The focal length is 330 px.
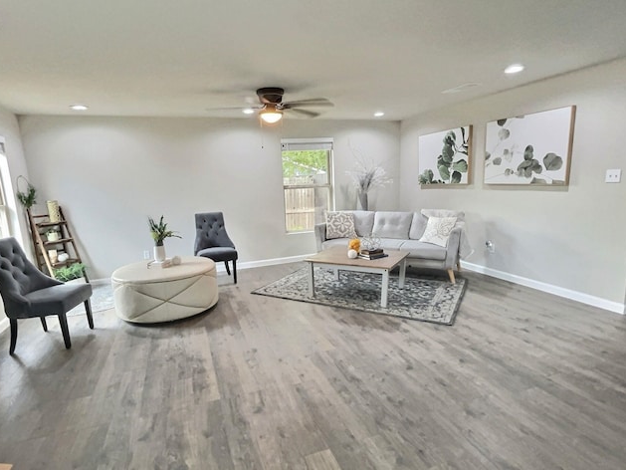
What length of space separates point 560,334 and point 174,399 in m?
3.07

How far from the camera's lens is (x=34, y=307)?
2.70 meters

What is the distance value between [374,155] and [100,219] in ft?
14.4

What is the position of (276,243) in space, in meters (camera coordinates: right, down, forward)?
(-0.61, 0.14, 5.50)

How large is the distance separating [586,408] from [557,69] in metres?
2.98

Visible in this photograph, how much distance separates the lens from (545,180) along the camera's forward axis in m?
3.64

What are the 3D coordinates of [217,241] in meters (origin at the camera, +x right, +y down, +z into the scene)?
(-1.36, 0.09, 4.74)

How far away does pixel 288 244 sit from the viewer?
5.58 metres

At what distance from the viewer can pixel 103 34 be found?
2080 mm

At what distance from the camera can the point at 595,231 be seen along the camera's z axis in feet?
10.8

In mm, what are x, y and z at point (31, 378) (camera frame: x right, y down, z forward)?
(-2032, 1038, 2400)

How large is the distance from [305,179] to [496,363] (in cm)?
397

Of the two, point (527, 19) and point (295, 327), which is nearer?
point (527, 19)

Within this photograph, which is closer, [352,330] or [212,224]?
[352,330]

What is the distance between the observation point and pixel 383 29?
2.15 metres

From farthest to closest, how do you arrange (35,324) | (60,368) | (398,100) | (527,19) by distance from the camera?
(398,100)
(35,324)
(60,368)
(527,19)

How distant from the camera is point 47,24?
6.35 feet

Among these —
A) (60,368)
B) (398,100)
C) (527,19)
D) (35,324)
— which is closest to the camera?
(527,19)

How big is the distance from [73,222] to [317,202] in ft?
11.8

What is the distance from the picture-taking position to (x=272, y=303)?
3.76 m

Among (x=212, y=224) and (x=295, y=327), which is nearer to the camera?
(x=295, y=327)

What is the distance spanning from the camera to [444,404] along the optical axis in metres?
2.00

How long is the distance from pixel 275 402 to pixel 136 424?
2.62 feet
